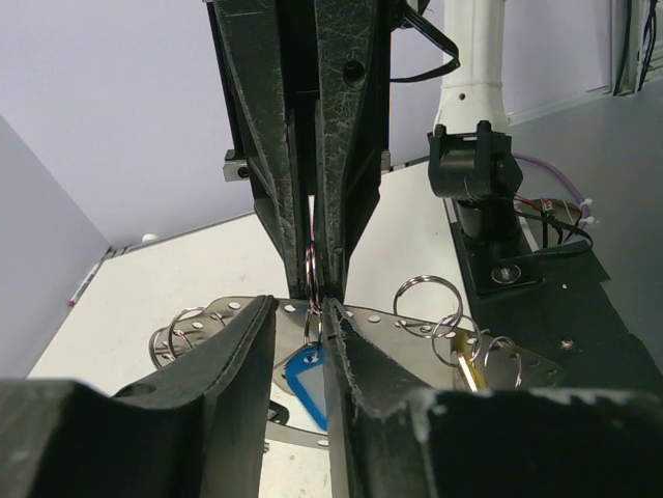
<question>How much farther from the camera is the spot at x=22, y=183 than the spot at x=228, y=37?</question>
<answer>26.7 inches</answer>
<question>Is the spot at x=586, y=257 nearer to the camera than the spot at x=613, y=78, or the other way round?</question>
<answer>The spot at x=586, y=257</answer>
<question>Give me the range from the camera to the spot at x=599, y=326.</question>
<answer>16.5 inches</answer>
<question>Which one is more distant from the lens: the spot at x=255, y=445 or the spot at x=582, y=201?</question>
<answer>The spot at x=582, y=201</answer>
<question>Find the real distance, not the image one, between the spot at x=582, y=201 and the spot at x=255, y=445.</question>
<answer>22.0 inches</answer>
